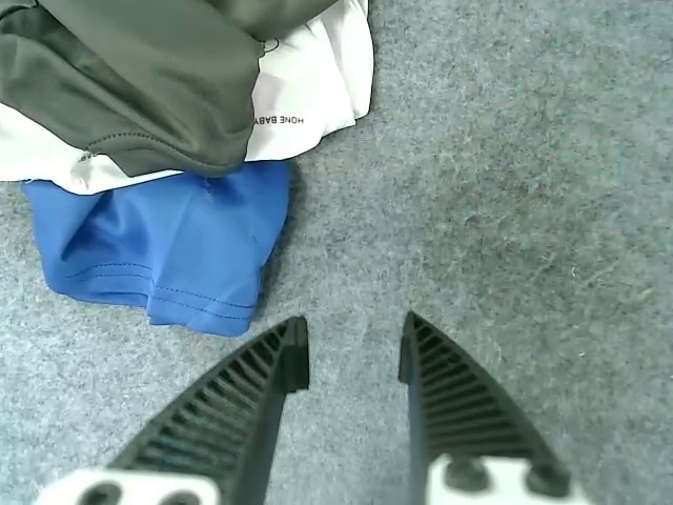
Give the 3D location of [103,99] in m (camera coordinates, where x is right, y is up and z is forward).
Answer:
(-0.103, 0.069, 0.212)

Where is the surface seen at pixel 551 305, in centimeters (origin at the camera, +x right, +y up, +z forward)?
(11.9, -2.8, 26.1)

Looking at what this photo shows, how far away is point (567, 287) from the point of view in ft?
0.857

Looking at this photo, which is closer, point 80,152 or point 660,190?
point 80,152

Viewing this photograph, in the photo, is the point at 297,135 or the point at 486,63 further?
the point at 486,63

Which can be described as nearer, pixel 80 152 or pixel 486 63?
pixel 80 152

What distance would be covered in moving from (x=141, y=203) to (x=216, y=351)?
0.091 m

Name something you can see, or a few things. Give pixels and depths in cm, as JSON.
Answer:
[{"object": "dark olive shirt", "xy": [126, 75], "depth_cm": 20.0}, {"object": "white shirt", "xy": [310, 95], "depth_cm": 24.8}, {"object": "blue shirt", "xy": [169, 253], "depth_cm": 23.3}]

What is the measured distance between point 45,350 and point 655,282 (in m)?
0.343

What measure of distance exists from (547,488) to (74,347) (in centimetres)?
27.1

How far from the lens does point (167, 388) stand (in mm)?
267

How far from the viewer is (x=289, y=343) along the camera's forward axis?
0.388 ft

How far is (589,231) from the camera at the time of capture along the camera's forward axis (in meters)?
0.263

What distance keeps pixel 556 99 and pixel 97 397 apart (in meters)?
0.310

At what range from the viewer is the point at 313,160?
27.4cm

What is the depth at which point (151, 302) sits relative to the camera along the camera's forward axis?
23.7 cm

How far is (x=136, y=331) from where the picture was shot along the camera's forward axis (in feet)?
0.888

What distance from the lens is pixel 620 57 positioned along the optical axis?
272 mm
